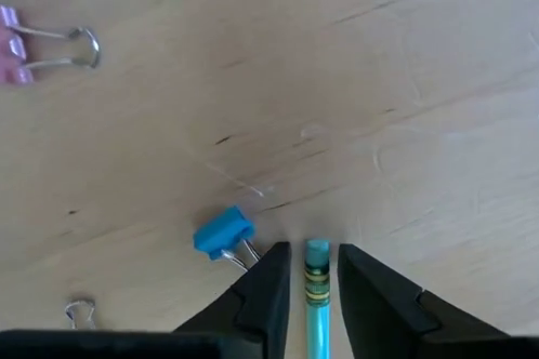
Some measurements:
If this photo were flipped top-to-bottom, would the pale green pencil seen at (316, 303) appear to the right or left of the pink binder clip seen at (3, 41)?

right

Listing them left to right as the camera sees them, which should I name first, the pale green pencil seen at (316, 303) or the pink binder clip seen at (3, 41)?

the pink binder clip

